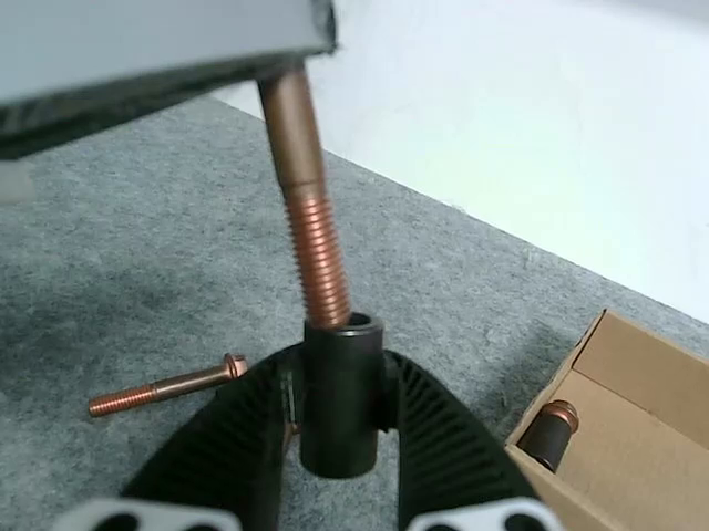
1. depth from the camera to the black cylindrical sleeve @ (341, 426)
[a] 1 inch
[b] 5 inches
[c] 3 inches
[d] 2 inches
[b] 5 inches
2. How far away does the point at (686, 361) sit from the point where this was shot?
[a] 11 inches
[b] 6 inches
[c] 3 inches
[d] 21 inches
[a] 11 inches
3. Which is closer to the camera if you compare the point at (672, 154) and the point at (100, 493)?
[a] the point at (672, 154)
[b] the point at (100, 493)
[b] the point at (100, 493)
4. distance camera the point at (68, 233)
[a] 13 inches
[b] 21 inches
[a] 13 inches
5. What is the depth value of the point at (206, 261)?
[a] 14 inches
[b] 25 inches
[a] 14 inches
